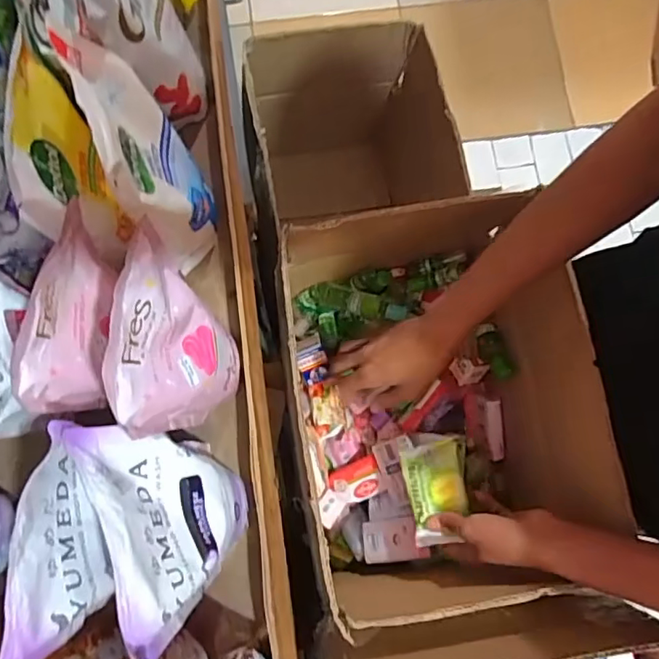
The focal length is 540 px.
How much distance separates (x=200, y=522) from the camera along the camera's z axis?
1.179ft

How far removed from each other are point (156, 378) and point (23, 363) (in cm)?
7.8

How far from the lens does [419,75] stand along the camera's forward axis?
0.968 meters

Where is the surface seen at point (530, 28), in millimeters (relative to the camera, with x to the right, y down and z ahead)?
(545, -830, 1597)

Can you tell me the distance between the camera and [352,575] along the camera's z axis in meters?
0.699

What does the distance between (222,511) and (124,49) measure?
0.355 m

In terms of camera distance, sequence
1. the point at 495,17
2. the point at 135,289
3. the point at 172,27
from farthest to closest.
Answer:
the point at 495,17, the point at 172,27, the point at 135,289

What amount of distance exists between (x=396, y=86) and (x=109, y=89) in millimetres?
708

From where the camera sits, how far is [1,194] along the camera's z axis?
1.301 feet

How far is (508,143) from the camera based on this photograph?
1.418m

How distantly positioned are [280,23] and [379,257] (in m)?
1.010

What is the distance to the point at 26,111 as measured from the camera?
1.142 ft

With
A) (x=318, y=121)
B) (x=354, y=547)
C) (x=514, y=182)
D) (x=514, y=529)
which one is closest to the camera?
(x=514, y=529)

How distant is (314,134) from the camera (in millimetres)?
1053

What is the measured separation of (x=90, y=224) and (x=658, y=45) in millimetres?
1808

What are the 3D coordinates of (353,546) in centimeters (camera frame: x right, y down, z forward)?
(2.7, 28.5, 70.7)

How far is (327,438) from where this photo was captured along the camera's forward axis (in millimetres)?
737

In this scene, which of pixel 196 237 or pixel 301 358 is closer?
pixel 196 237

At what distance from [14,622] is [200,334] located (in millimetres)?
212

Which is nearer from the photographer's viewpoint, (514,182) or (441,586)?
(441,586)

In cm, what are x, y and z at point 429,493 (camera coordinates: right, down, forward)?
(10.5, 18.2, 60.4)

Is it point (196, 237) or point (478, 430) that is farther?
point (478, 430)

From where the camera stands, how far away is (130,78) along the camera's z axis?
393 millimetres
